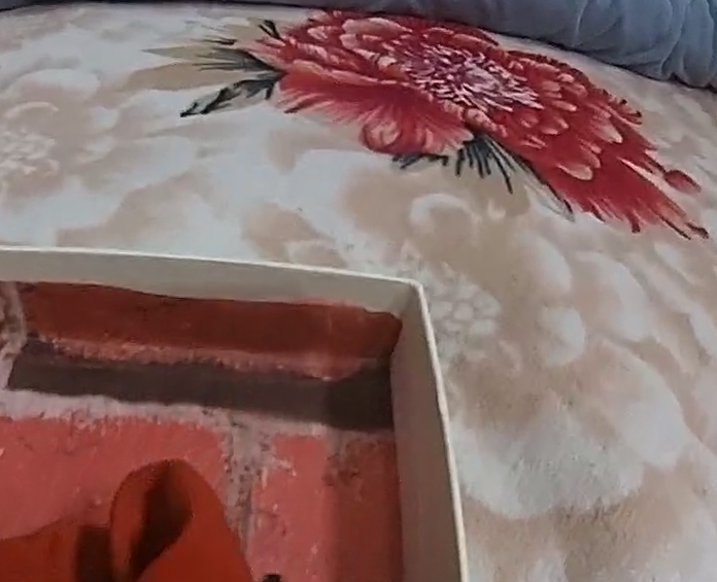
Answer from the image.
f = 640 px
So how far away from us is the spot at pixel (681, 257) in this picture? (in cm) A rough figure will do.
Depth: 28 cm.
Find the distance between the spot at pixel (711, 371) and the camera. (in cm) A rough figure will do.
The spot at pixel (711, 371) sits about 22 cm away.
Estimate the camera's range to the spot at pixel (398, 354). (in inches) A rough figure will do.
Roughly 7 in from the viewpoint.
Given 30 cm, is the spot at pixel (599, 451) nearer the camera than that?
yes
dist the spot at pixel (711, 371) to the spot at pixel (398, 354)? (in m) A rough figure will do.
It's about 0.13 m.
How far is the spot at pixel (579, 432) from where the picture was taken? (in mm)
I'd estimate 179 mm.
